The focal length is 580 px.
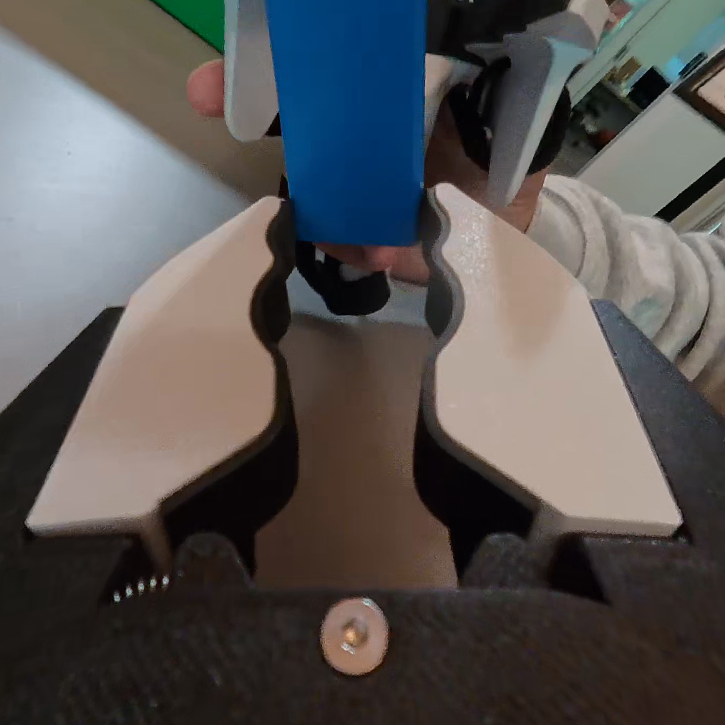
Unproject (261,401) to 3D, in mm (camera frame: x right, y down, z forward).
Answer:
(-13, 4, 79)

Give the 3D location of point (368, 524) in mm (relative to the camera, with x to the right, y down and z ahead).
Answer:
(2, 52, 214)

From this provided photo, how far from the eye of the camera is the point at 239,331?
89mm

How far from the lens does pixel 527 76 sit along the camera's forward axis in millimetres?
140

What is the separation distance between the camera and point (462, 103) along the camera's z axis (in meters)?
0.184

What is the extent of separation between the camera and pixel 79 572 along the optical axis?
2.53 inches

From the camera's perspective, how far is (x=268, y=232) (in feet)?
0.359

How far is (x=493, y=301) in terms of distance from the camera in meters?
0.094

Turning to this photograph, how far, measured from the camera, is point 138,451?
0.074 meters

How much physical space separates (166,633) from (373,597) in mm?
18

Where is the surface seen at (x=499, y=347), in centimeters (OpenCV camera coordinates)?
(2.0, -0.3, 8.6)

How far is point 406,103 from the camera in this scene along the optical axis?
10.8 centimetres

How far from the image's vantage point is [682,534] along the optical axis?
67 millimetres
